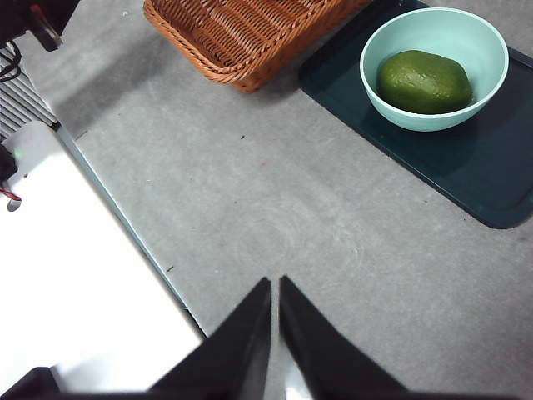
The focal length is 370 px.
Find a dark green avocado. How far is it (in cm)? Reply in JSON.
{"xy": [424, 82], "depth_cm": 32.5}
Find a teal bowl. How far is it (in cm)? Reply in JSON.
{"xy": [491, 50], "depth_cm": 32.6}
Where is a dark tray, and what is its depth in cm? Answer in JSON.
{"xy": [466, 167], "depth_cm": 33.9}
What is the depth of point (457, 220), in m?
0.327
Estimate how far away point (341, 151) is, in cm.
37.9
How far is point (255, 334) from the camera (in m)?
0.085
